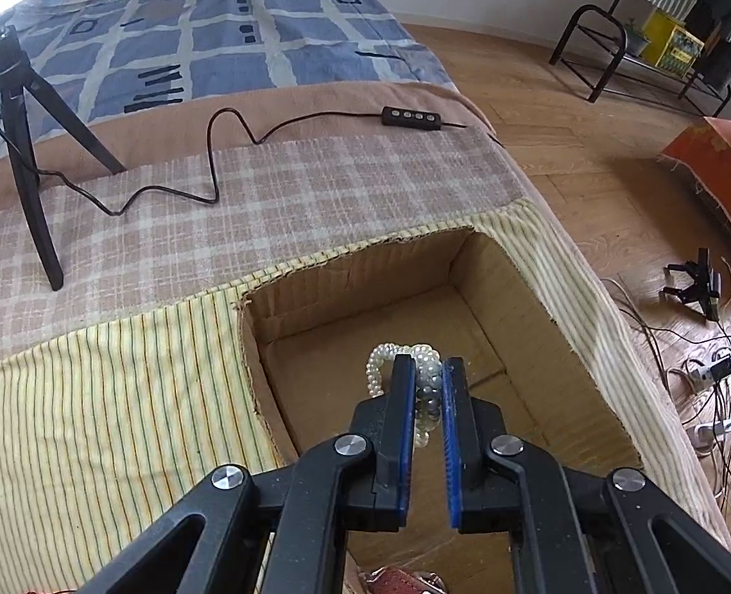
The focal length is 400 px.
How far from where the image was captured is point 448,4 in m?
1.326

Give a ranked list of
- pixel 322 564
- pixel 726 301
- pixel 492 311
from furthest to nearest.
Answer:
1. pixel 726 301
2. pixel 492 311
3. pixel 322 564

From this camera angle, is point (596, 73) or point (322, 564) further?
point (596, 73)

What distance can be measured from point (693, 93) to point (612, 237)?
2.322 m

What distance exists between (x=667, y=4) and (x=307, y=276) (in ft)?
6.513

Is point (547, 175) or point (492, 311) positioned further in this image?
point (547, 175)

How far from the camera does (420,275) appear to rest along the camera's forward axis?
0.272 metres

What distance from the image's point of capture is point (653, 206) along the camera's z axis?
1.008 metres

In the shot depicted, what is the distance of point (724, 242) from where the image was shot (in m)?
1.020

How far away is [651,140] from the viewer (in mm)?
1279

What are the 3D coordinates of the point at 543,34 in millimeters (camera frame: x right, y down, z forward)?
(855, -1327, 1521)

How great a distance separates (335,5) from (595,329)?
77.2cm

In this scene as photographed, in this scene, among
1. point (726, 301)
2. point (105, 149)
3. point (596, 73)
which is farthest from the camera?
point (596, 73)

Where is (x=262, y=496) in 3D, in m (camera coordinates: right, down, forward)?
(-0.021, 0.038, 0.068)

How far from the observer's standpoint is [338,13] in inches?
24.72

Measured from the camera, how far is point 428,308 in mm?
284

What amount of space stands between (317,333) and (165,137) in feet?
0.878

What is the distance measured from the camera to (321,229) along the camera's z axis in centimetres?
31.8

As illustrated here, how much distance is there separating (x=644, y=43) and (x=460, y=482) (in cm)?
203.0

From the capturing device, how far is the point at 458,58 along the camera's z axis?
126.9 centimetres

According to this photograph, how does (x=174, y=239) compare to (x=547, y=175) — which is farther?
(x=547, y=175)

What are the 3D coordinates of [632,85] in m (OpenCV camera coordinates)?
(1.443, -1.168, 1.584)

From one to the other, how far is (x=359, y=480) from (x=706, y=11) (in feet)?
8.233
